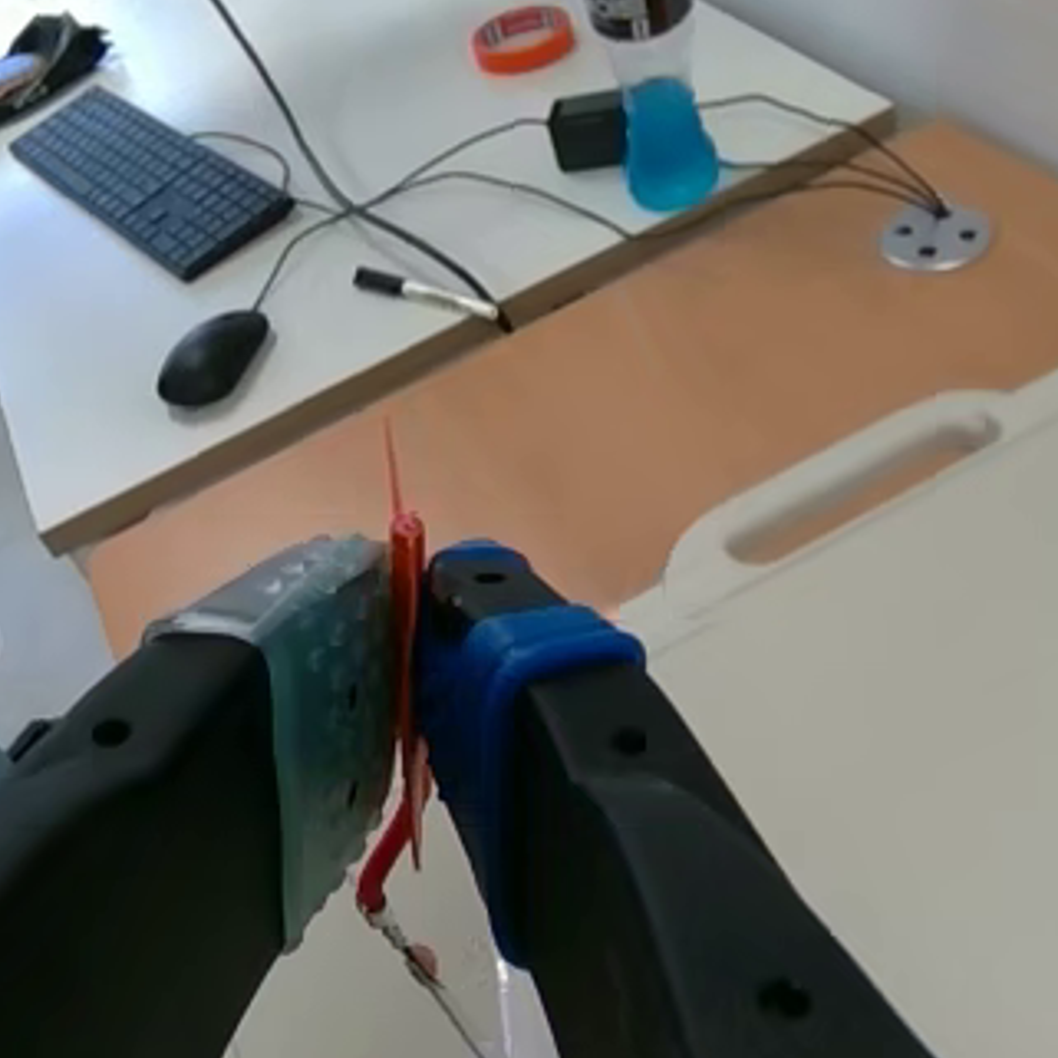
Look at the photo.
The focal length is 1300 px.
Q1. Could you tell me how long the blue solution is in the real world? Reply in plain English.
A1. Maybe 0.093 m.

